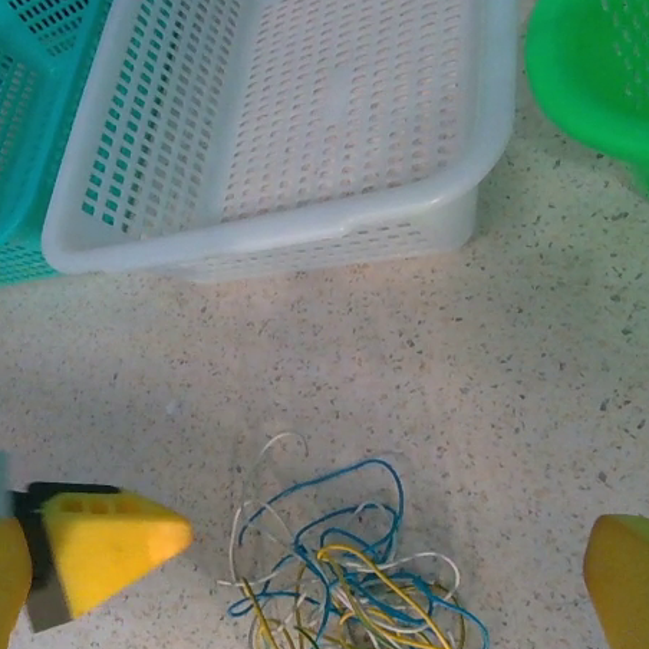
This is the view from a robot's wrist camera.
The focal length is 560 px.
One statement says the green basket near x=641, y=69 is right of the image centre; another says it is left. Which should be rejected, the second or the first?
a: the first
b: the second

b

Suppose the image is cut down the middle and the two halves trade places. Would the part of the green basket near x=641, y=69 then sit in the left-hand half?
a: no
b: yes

b

